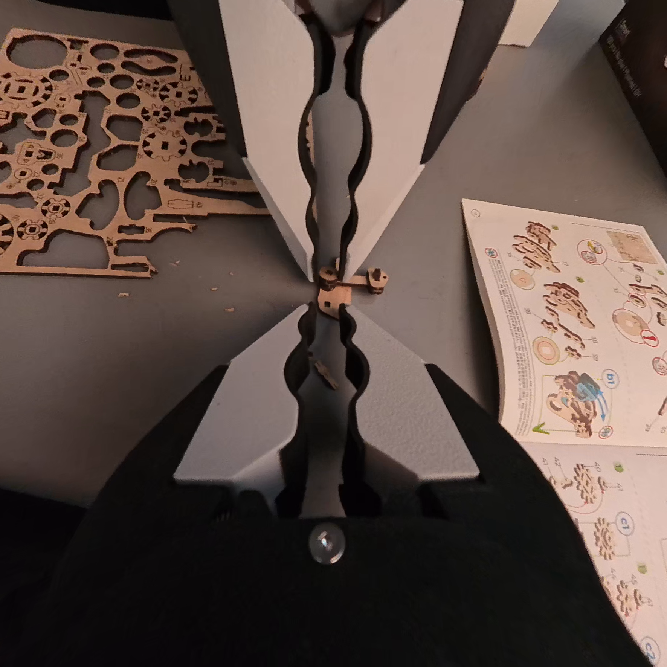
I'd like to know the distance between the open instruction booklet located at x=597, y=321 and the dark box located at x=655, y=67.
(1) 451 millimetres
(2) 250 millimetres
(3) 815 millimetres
2
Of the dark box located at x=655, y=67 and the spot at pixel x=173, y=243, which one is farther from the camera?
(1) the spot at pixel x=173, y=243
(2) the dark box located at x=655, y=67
2
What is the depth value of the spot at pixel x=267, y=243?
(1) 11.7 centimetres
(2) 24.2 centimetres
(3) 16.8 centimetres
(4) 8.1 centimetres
3
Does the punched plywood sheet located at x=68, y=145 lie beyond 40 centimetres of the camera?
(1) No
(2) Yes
1
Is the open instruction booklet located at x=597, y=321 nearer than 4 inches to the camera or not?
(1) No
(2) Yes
1
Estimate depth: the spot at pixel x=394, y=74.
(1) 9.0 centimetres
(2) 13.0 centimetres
1
